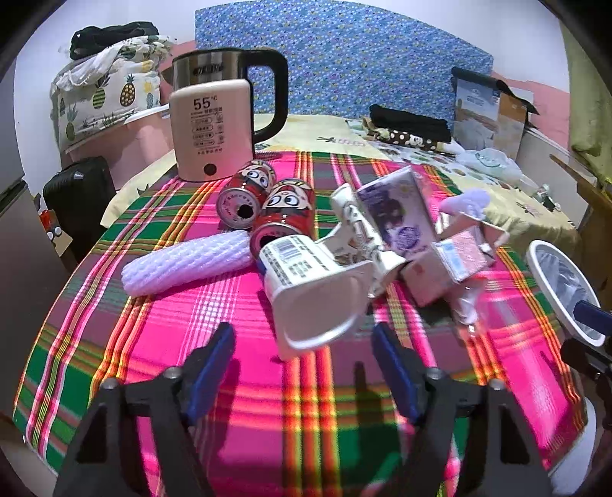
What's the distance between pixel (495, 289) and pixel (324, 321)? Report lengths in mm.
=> 200
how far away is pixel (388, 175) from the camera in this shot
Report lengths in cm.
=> 16.2
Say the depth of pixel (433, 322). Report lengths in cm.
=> 16.5
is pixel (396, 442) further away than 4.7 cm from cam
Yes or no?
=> Yes.
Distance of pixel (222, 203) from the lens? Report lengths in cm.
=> 22.3
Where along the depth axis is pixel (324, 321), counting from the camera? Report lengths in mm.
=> 140
